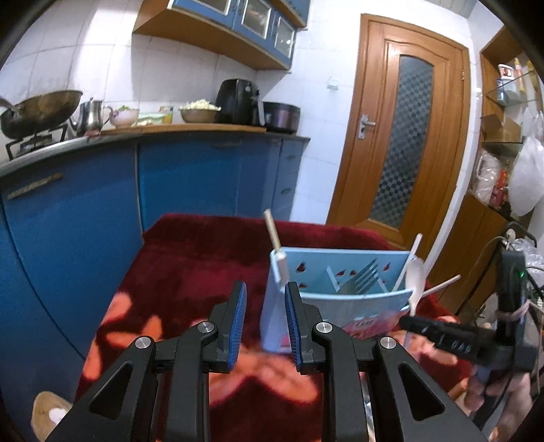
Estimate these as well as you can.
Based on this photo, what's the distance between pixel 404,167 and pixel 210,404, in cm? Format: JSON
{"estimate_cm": 154.0}
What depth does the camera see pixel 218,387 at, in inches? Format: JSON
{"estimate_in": 6.3}
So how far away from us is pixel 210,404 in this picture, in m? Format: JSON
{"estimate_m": 0.142}
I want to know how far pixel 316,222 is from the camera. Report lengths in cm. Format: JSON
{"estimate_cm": 162.7}
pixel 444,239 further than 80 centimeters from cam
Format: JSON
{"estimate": true}
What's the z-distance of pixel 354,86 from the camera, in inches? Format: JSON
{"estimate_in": 42.8}
